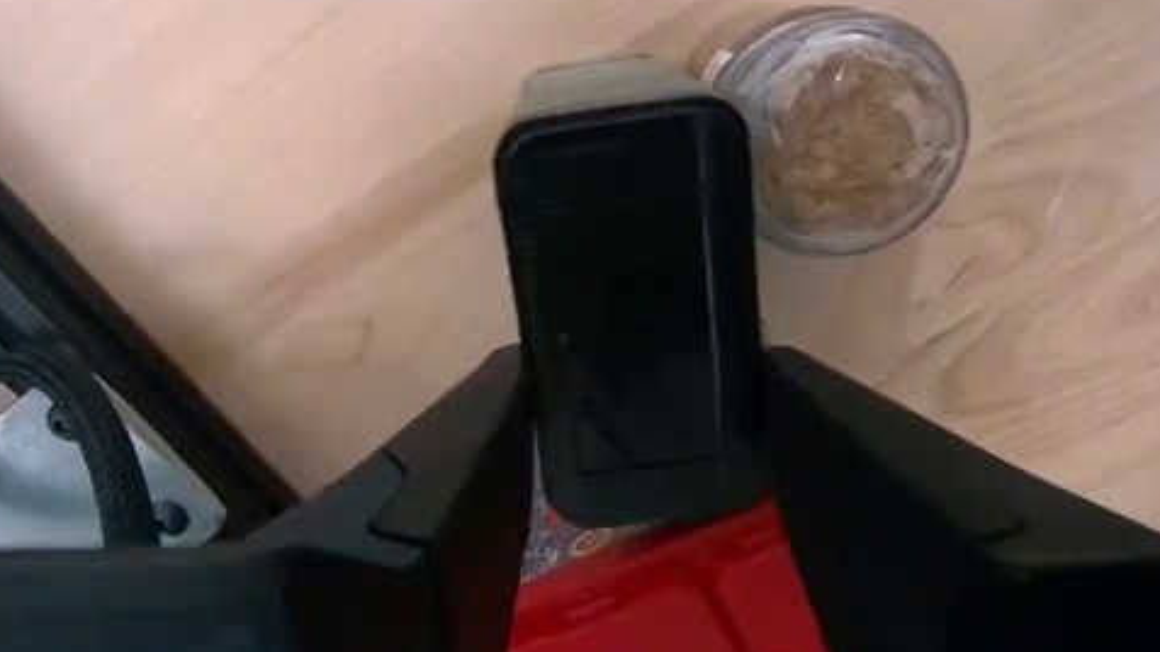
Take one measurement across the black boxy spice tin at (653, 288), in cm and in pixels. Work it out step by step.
Actual size ≈ 3.0 cm
Edges: (515, 312), (755, 272)
Apparent size = √((755 - 515)² + (312 - 272)²) = 243 px
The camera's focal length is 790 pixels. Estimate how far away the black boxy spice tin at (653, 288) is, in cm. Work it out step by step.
Depth = focal length × actual size / apparent size = 790 × 3.0 / 243 = 9.8 cm
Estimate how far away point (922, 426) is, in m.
0.08
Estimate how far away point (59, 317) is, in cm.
16.5
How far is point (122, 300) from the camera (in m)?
0.18
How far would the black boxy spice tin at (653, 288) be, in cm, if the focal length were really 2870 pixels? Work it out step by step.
Depth = focal length × actual size / apparent size = 2870 × 3.0 / 243 = 35.4 cm
